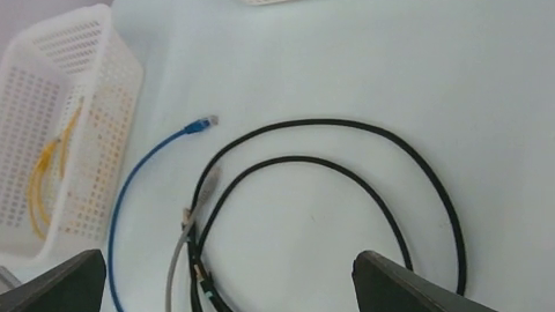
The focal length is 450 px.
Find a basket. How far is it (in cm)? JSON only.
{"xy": [68, 66], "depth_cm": 74.1}
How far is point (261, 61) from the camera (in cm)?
53.2
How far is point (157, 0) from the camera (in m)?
0.69
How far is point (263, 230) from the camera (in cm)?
47.2
